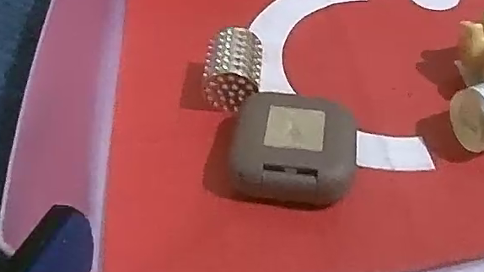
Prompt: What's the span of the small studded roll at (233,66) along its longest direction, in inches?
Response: 1.5 in

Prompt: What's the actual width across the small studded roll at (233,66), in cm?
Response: 2.5 cm

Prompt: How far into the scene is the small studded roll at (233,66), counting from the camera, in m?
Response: 0.224 m

